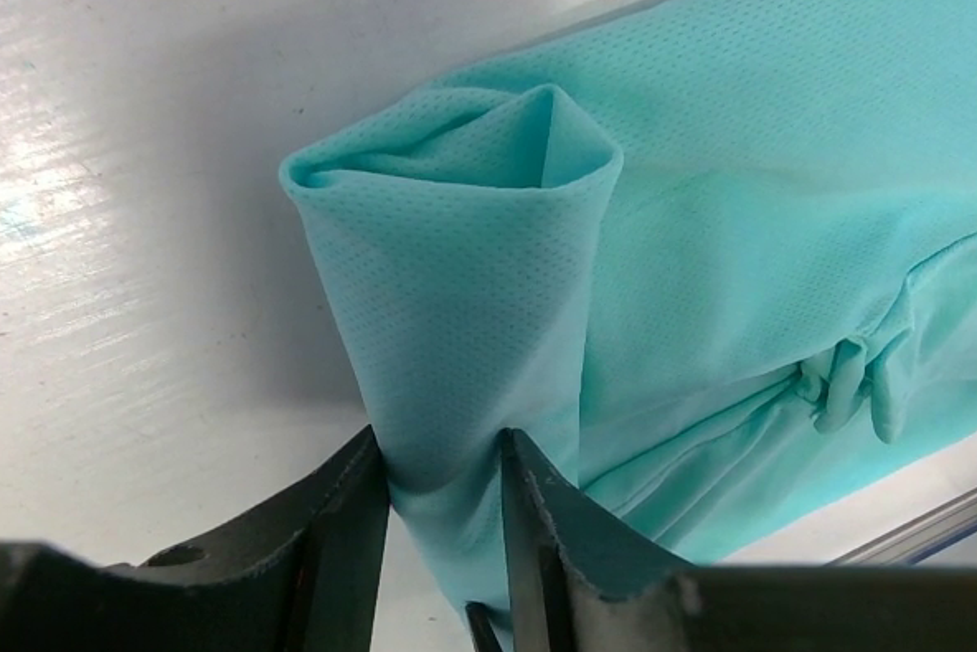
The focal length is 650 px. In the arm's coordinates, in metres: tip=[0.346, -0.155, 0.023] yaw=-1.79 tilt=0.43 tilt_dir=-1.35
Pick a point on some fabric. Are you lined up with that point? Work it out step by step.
Fabric: pixel (680, 241)
Going straight down, the gripper lands at: (445, 439)
Offset right in the picture ≈ 0.061 m
Offset up in the picture ≈ 0.035 m
Picture right, in the arm's axes = (cos(yaw), sin(yaw)) = (cos(-1.79), sin(-1.79)) = (-0.217, -0.976)
Picture up, in the arm's axes = (-sin(yaw), cos(yaw)) = (0.976, -0.217)
Move = offset right × picture right + offset up × picture up = 0.061 × (-0.217, -0.976) + 0.035 × (0.976, -0.217) = (0.021, -0.067) m
Target = tip + move = (0.346, -0.155) + (0.021, -0.067) = (0.367, -0.222) m
Length of the move = √(0.021² + (-0.067)²) = 0.070 m
Lined up (within 0.02 m)? 0.070 ≥ 0.02, so no
